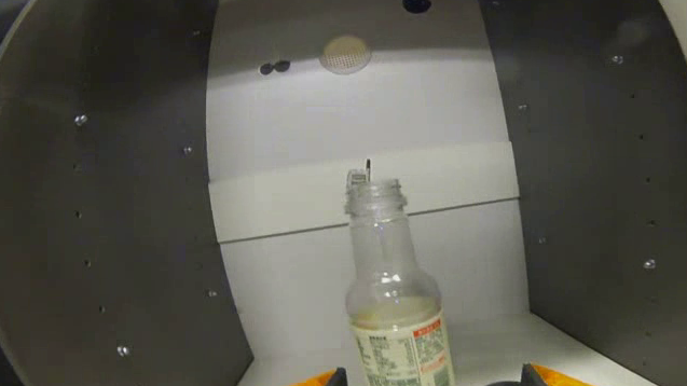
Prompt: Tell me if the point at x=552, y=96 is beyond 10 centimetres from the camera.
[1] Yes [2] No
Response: [1]

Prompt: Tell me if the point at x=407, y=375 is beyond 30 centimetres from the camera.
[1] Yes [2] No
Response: [2]

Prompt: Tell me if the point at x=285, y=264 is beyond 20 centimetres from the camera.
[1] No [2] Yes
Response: [2]

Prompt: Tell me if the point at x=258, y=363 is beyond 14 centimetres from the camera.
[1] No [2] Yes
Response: [2]

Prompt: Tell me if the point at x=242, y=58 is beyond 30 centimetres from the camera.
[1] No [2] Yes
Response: [2]

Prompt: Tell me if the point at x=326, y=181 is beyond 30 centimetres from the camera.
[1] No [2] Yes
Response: [2]

